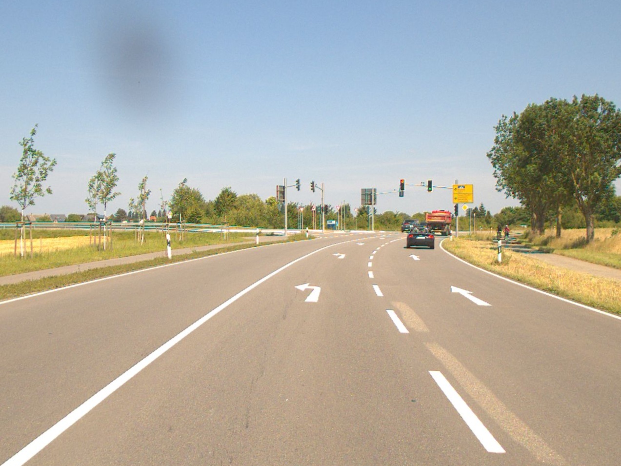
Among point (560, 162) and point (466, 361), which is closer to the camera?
point (466, 361)

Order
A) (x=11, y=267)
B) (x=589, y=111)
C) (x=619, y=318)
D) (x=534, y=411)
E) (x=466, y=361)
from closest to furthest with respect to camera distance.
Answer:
(x=534, y=411)
(x=466, y=361)
(x=619, y=318)
(x=11, y=267)
(x=589, y=111)

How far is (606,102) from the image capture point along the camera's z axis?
4902 centimetres

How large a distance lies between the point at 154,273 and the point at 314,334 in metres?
13.4

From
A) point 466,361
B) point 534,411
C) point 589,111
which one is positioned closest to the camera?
point 534,411

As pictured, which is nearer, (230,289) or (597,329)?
(597,329)

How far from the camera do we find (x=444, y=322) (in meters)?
12.7

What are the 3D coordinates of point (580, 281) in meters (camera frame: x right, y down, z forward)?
(7.45, 1.27, 22.11)

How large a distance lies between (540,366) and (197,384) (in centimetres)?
385

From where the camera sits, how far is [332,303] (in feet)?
50.3

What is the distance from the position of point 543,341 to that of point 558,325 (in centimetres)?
209

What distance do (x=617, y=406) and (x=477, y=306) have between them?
27.3 ft

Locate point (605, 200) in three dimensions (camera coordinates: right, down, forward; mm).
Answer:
(18431, -1918, 49929)

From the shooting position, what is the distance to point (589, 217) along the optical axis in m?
49.8

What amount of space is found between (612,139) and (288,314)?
133 ft

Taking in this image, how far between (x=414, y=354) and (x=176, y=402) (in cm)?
351

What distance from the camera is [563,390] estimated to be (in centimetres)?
756

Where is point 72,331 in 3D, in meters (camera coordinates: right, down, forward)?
(-3.31, 1.30, 10.85)

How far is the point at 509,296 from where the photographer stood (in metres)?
17.6

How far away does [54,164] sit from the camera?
3649 centimetres

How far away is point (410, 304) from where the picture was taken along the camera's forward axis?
15.4 metres

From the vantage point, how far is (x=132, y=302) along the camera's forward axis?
48.6ft

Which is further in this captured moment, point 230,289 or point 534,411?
point 230,289
